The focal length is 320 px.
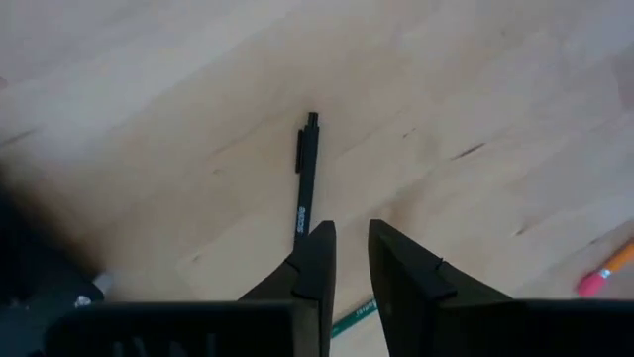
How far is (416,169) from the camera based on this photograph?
0.236 meters

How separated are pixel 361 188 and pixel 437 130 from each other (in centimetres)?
6.9

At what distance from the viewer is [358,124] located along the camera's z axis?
0.723 ft

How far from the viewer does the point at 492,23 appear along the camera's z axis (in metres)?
0.215

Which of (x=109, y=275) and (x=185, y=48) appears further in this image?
(x=109, y=275)

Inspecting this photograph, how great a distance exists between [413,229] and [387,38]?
5.51 inches

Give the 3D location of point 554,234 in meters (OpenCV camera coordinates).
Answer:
(0.201, 0.045, 0.272)

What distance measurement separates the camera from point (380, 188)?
236 millimetres

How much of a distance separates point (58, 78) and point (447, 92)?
0.245m

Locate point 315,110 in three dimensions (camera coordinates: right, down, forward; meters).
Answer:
(-0.003, -0.048, 0.214)

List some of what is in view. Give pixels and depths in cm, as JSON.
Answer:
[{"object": "black pen", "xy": [304, 178], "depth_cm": 22.1}]

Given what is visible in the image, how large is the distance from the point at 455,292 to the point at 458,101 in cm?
19.8

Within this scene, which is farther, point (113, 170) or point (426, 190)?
point (426, 190)

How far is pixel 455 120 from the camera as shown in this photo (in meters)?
0.230

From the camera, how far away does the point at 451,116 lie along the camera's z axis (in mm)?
229

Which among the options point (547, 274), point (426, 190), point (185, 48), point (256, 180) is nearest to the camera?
point (185, 48)

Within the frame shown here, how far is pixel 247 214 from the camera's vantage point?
0.226 m

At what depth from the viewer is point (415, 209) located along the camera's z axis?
0.245m
